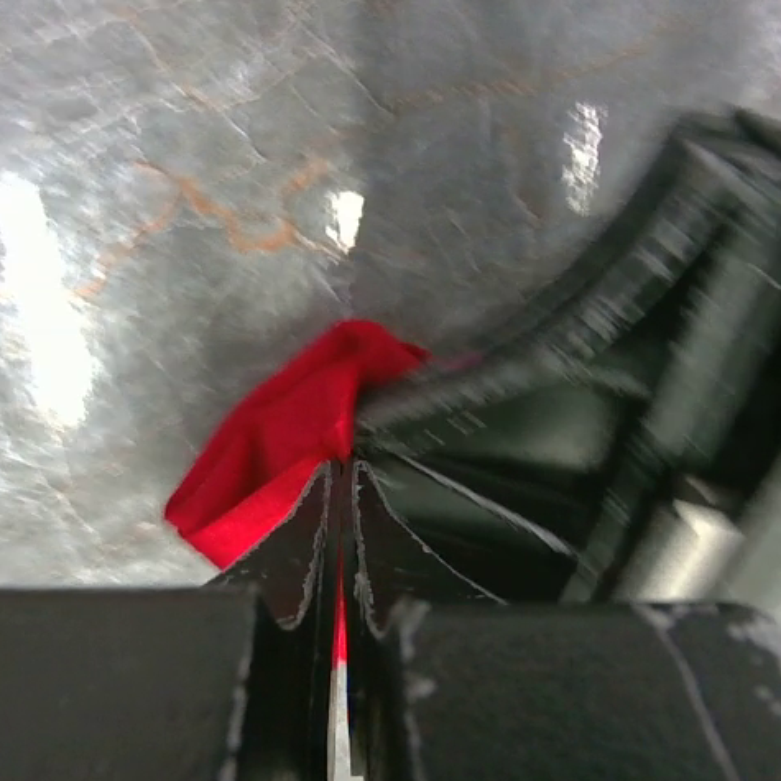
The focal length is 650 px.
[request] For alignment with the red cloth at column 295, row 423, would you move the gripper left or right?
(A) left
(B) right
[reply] (A)
